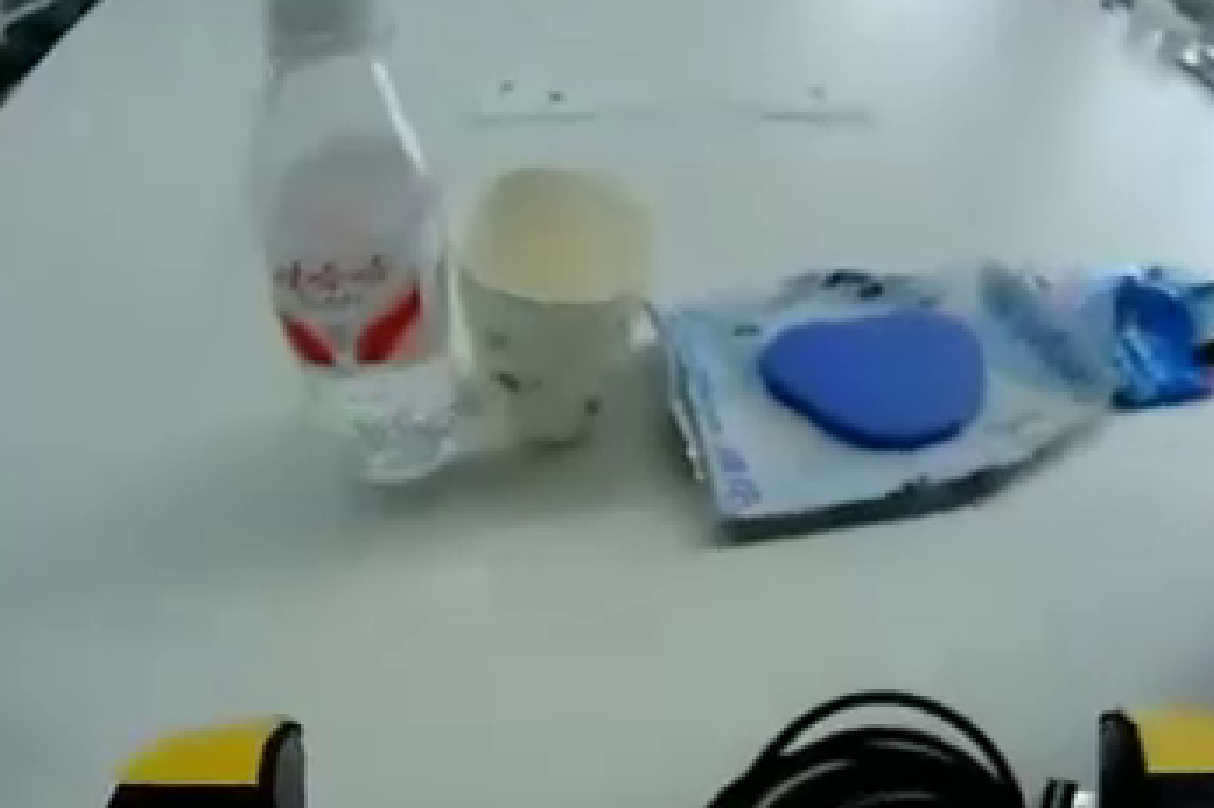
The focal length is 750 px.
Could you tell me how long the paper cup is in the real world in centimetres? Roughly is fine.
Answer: about 9 centimeters
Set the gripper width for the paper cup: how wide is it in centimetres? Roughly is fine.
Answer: about 6 centimeters
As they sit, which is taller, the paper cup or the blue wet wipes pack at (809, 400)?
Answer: the paper cup
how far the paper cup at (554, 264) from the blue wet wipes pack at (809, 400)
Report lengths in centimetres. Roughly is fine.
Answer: about 12 centimeters
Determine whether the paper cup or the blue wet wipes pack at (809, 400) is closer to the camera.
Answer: the paper cup
